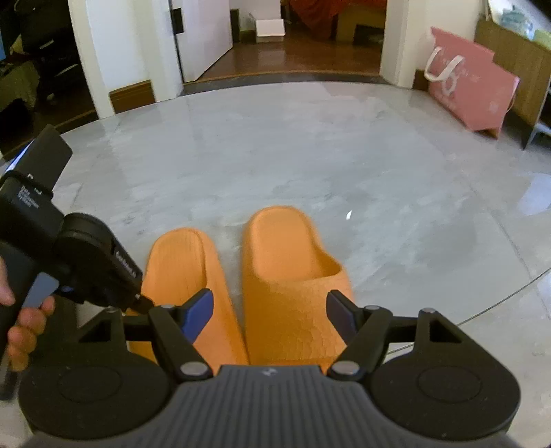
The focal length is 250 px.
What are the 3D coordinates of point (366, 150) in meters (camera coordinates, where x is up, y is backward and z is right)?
(0.151, -0.447, 0.180)

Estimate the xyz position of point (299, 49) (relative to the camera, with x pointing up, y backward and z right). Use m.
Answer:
(0.969, -1.122, 0.153)

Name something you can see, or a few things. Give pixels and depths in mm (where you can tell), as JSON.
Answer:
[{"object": "pink paper bag", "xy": [471, 89]}, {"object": "grey polished floor", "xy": [310, 155], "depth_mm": 436}]

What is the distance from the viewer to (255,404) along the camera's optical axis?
4.3 centimetres

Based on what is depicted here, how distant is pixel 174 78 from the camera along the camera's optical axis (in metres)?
0.648

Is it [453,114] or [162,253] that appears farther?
[453,114]

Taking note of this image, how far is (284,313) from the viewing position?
8.48 inches

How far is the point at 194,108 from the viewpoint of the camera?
600 millimetres

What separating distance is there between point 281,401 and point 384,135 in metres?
0.560

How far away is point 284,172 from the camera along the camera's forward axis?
0.406 m

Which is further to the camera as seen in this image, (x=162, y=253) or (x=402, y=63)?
(x=402, y=63)

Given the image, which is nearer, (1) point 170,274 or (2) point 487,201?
(1) point 170,274

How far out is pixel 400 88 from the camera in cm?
72.4

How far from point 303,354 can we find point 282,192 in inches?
9.48

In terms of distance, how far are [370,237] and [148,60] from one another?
0.741 metres

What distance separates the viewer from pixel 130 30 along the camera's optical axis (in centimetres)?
47.8

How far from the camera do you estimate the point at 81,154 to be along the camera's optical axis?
0.511 meters

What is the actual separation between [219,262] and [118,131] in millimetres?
537
